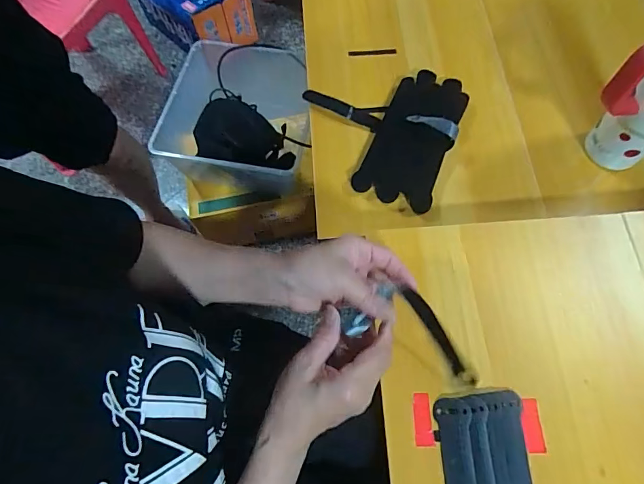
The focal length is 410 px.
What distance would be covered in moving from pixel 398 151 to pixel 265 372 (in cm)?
33.9

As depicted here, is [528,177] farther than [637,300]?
Yes

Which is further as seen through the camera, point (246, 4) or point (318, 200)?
point (246, 4)

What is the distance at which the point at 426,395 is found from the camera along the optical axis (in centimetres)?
41.0

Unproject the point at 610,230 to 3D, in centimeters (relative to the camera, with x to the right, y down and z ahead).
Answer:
(32.8, -1.3, 46.2)

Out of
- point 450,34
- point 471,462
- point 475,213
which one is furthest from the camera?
point 450,34

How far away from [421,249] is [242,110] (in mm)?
521

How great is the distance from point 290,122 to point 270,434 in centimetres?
77.8

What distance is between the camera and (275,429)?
344 mm

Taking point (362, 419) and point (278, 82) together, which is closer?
point (362, 419)

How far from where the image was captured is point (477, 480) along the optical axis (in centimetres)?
37.4

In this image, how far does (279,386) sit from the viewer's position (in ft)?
1.158

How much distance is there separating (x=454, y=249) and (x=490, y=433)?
0.190 meters

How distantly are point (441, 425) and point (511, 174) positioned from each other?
347mm

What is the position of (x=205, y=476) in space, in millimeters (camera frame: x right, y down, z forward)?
(-89, 179, 310)

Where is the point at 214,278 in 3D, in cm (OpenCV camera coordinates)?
(-10.7, 3.6, 40.3)

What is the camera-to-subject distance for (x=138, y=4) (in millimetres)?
1300

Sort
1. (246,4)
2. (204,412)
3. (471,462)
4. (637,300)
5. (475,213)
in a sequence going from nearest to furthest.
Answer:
(204,412), (471,462), (637,300), (475,213), (246,4)

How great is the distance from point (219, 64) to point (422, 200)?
2.057ft

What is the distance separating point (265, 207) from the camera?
927 millimetres

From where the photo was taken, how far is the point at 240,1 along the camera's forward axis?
121.1 cm

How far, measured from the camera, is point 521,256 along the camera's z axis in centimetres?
46.4

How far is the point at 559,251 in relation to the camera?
457 millimetres
